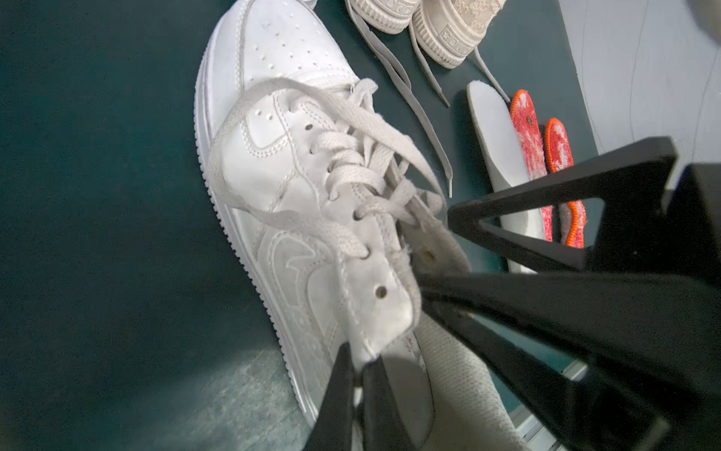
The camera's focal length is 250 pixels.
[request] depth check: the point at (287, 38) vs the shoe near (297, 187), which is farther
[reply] the point at (287, 38)
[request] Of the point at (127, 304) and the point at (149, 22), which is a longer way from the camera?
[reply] The point at (149, 22) is more distant.
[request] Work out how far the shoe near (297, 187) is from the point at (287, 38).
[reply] Estimated: 3.3 inches.
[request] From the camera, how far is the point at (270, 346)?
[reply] Looks like 6.0 inches.
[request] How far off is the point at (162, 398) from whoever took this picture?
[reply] That's 4.9 inches.
